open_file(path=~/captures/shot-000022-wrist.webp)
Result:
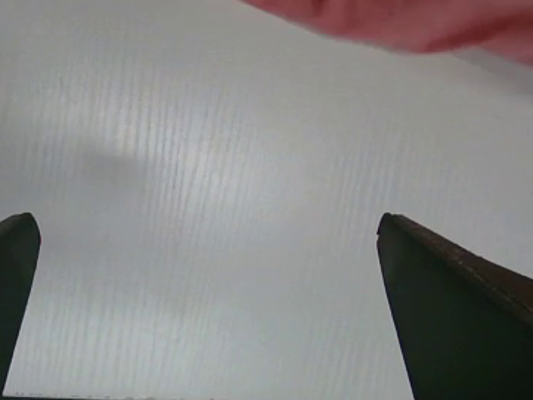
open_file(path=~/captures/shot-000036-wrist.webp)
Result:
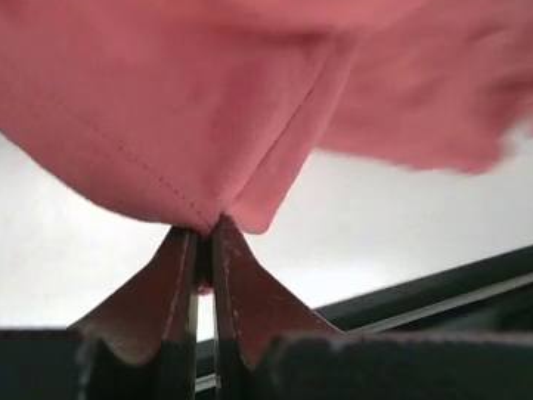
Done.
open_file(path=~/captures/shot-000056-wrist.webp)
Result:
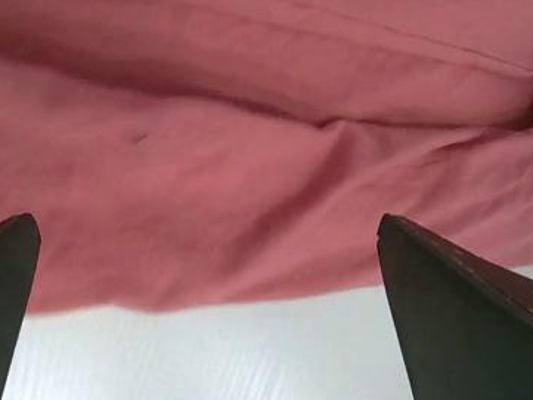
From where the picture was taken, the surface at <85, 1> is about 7.9 inches away.
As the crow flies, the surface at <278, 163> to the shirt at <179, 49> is 2.7 inches.
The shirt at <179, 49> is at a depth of 8.8 inches.
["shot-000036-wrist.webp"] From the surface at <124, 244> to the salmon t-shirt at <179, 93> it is 3.0 inches.
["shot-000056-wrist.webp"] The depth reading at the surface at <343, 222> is 11.5 inches.
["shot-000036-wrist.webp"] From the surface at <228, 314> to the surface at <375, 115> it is 8.8 inches.
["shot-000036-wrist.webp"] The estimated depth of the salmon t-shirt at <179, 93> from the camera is 8.5 inches.
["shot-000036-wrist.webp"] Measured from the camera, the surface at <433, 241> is 14.0 inches away.
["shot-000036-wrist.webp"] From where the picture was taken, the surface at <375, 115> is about 11.6 inches away.
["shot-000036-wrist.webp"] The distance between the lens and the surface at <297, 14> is 9.2 inches.
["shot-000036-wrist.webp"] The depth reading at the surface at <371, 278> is 13.4 inches.
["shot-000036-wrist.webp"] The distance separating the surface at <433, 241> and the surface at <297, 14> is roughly 7.1 inches.
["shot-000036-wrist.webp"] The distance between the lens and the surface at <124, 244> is 10.0 inches.
